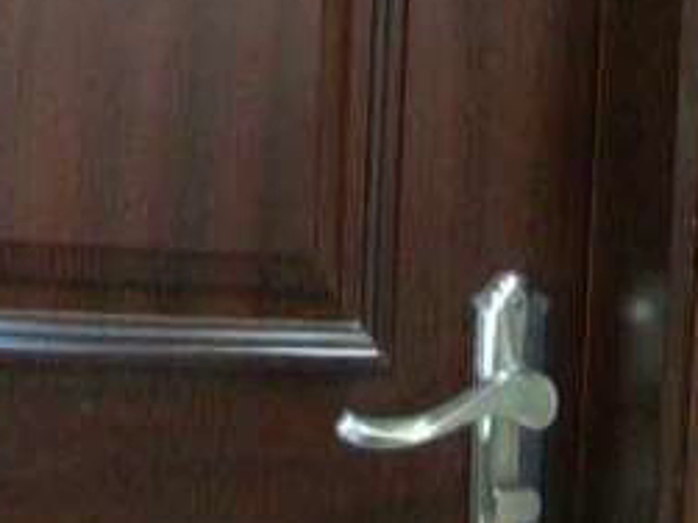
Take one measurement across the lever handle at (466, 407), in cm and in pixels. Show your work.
Physical size ≈ 11.3 cm
Edges: (336, 426), (556, 395)
Size in pixels = sqrt((556 - 336)^2 + (426 - 395)^2) = 222 px
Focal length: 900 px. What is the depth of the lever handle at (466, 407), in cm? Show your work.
Distance from the camera = focal length * physical size / size in pixels = 900 * 11.3 / 222 = 45.8 cm
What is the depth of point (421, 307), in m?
0.49
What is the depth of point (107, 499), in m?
0.46
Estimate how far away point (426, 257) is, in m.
0.49
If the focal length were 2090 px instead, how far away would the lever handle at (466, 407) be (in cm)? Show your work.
Distance from the camera = focal length * physical size / size in pixels = 2090 * 11.3 / 222 = 106.4 cm
